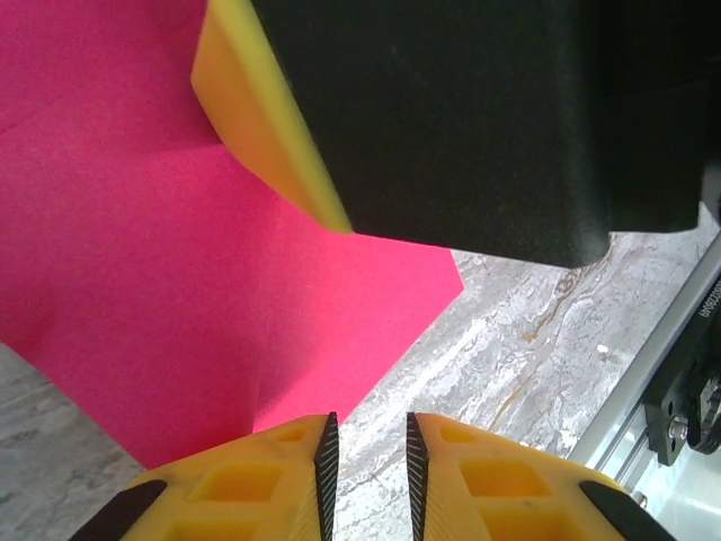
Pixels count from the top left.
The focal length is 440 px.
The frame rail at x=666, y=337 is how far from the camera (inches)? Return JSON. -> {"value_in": 10.4}
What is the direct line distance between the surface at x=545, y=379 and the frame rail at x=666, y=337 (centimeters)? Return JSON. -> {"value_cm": 13.3}
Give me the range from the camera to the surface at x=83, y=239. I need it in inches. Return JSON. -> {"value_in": 3.1}
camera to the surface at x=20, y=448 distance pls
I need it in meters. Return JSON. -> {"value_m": 0.077}
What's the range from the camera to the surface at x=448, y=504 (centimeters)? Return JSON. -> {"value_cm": 5.7}
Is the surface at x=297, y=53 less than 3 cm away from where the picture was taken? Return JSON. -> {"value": false}
